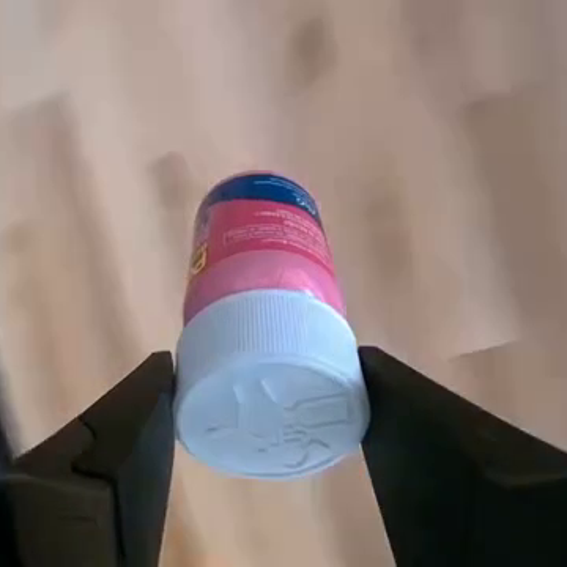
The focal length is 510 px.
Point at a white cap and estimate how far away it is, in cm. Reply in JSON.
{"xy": [273, 400], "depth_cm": 8.8}
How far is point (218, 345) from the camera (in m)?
0.089
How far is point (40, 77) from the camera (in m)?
0.323
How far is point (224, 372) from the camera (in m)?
0.085
